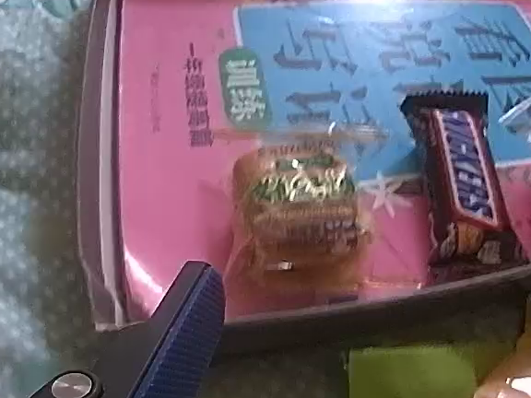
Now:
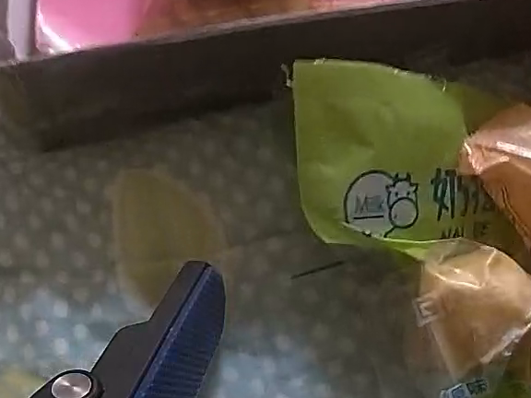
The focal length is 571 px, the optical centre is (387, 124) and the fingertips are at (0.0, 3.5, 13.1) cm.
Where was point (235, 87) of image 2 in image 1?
[297, 343]
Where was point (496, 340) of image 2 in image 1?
out of view
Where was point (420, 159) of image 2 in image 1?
out of view
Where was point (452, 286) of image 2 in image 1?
out of view
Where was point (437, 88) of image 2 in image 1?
[455, 354]
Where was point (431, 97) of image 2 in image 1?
[450, 363]
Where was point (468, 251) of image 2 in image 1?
out of view
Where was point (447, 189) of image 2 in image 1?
out of view
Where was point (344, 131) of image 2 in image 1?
out of view
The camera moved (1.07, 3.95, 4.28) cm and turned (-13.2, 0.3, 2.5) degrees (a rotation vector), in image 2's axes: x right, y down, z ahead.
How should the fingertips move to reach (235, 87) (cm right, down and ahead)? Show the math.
Same point in image 1: (297, 343)
Lens distortion: too large to triangulate
Depth ≈ 13.9 cm
Right of the camera = (x − centre x) × depth / focal length = (235 − 387) × 13.9 / 571 = -3.7 cm
Down from the camera = (y − centre y) × depth / focal length = (87 − 124) × 13.9 / 571 = -0.9 cm
From the fingertips = (right, down, depth) − fingertips = (-3.7, -0.9, 13.9) − (0.0, 3.5, 13.1) = (-3.7, -4.4, 0.8) cm
If I closed now, would that point be between the fingertips? no
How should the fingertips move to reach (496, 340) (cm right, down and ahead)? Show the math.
Same point in image 1: out of view, so can't triangulate
Depth ≈ 11.1 cm
Right of the camera ≈ 2.3 cm
Down from the camera ≈ 4.5 cm
From the fingertips = (right, down, depth) − fingertips = (2.3, 4.5, 11.1) − (0.0, 3.5, 13.1) = (2.3, 1.0, -2.0) cm
If I closed now, would that point be between the fingertips? maybe
